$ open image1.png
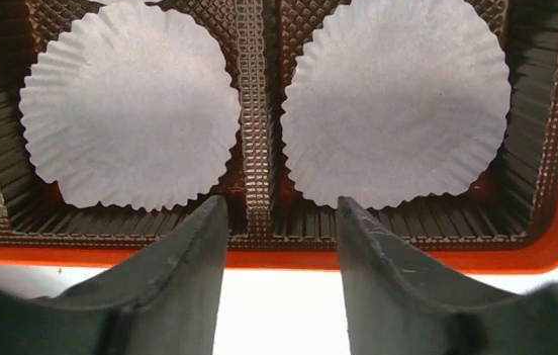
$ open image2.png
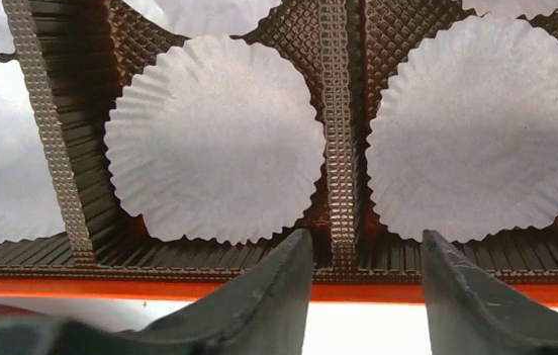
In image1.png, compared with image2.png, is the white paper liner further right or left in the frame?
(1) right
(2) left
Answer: 2
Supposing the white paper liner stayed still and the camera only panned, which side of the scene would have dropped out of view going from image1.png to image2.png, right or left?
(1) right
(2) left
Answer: 1
